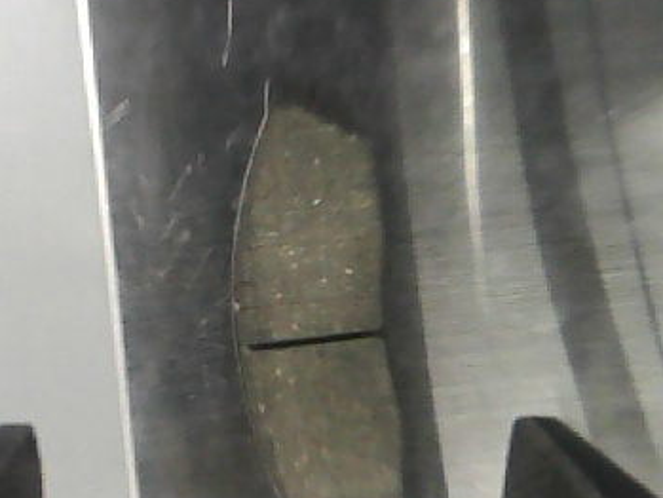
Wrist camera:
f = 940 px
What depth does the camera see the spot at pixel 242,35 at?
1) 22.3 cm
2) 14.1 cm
1
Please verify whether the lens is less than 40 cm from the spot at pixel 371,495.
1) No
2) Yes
2
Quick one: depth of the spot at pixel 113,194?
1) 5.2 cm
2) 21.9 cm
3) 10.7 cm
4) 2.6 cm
2
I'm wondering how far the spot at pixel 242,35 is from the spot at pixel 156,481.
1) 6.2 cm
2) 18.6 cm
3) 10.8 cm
3
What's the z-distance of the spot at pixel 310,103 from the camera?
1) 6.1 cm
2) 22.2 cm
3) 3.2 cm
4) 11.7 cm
2
